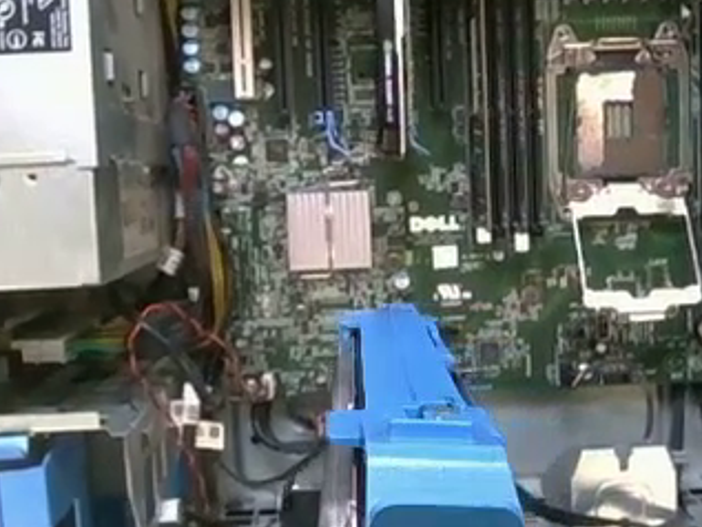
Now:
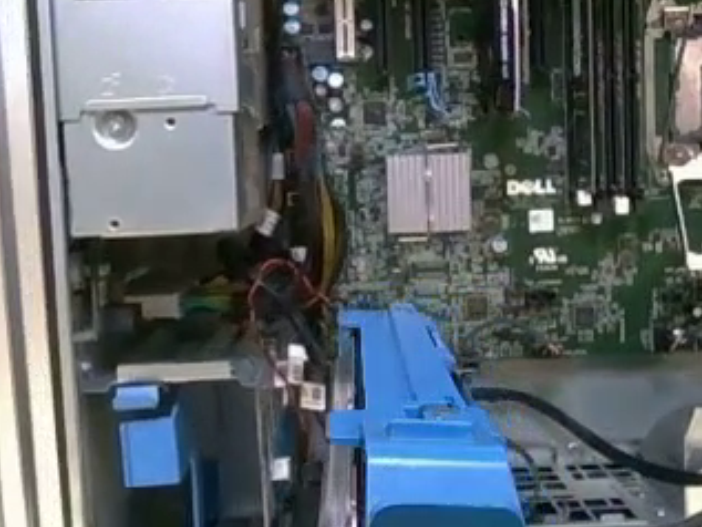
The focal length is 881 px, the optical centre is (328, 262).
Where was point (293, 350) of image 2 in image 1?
[188, 391]
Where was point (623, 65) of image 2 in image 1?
[525, 101]
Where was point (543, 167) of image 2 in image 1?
[446, 203]
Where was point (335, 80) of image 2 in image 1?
[236, 119]
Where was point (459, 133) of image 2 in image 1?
[361, 170]
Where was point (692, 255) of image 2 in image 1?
[590, 293]
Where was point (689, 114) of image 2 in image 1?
[591, 150]
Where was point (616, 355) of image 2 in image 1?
[522, 390]
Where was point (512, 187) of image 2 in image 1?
[415, 223]
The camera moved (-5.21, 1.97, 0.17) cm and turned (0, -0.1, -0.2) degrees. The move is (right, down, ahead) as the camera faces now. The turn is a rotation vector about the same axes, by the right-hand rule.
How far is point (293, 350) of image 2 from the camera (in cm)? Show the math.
Same point in image 1: (188, 391)
Lens distortion: small
Corrected for the turn = (188, 391) rotated by (0, 0.1, 0.2) degrees = (189, 390)
Parallax in x = 189 - 293 = -104 px
Pixels from centre = 189 - 328 = -139 px
Depth = (focal length * move right - pixels from centre * move ahead) / parallax = (881 * (-5.21) - (-139) * 0.17) / (-104) = (-4590.01 - (-23.63)) / (-104) = -4566.38 / (-104) = 43.9 cm
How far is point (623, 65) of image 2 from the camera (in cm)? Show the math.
Same point in image 1: (525, 101)
Lens distortion: small
Corrected for the turn = (525, 101) rotated by (0, 0.1, 0.2) degrees = (527, 102)
Parallax in x = 527 - 623 = -96 px
Pixels from centre = 527 - 328 = 199 px
Depth = (focal length * move right - pixels from centre * move ahead) / parallax = (881 * (-5.21) - 199 * 0.17) / (-96) = (-4590.01 - 33.83) / (-96) = -4623.84 / (-96) = 48.2 cm
